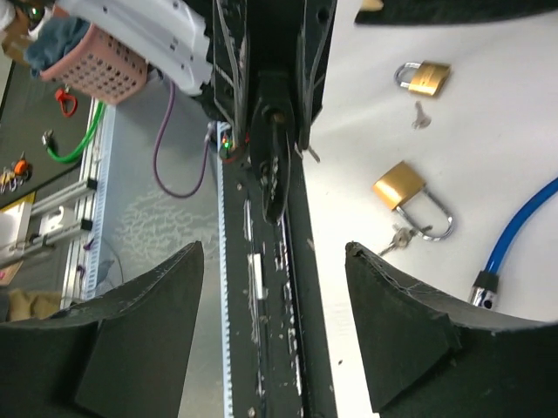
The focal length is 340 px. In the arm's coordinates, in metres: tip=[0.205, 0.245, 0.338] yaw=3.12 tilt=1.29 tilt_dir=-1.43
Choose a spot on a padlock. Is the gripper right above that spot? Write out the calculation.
Padlock: pixel (399, 185)
Where the gripper would land: (402, 306)
Gap right in the image ≈ 0.018 m
Gap up in the image ≈ 0.152 m
Image right, in the arm's axes = (cos(yaw), sin(yaw)) = (cos(3.12), sin(3.12)) = (-1.000, 0.022)
Image up, in the arm's axes = (-sin(yaw), cos(yaw)) = (-0.022, -1.000)
Move = gap right × image right + gap up × image up = 0.018 × (-1.000, 0.022) + 0.152 × (-0.022, -1.000) = (-0.021, -0.152) m
New position = tip + move = (0.205, 0.245) + (-0.021, -0.152) = (0.184, 0.093) m
Distance to move = √((-0.021)² + (-0.152)²) = 0.153 m
Lined up (within 0.02 m)? 0.153 ≥ 0.02, so no
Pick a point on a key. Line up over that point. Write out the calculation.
Key: pixel (423, 119)
Where the gripper would land: (402, 306)
Gap right in the image ≈ 0.060 m
Gap up in the image ≈ 0.250 m
Image right, in the arm's axes = (cos(yaw), sin(yaw)) = (cos(3.12), sin(3.12)) = (-1.000, 0.022)
Image up, in the arm's axes = (-sin(yaw), cos(yaw)) = (-0.022, -1.000)
Move = gap right × image right + gap up × image up = 0.060 × (-1.000, 0.022) + 0.250 × (-0.022, -1.000) = (-0.066, -0.249) m
New position = tip + move = (0.205, 0.245) + (-0.066, -0.249) = (0.139, -0.004) m
Distance to move = √((-0.066)² + (-0.249)²) = 0.258 m
Lined up already (within 0.02 m)? 0.258 ≥ 0.02, so no
